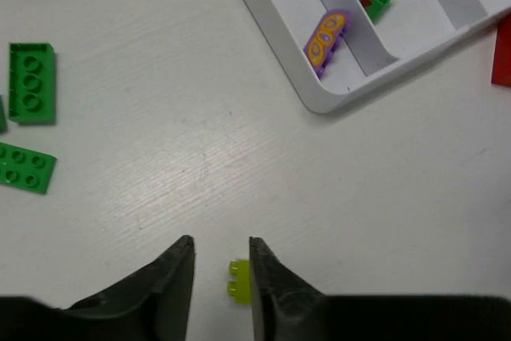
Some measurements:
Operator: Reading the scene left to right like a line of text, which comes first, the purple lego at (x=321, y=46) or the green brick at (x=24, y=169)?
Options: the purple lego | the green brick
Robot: the green brick
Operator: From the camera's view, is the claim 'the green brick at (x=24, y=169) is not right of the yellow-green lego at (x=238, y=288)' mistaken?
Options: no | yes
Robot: no
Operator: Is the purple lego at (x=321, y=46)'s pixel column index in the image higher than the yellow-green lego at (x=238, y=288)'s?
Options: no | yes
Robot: yes
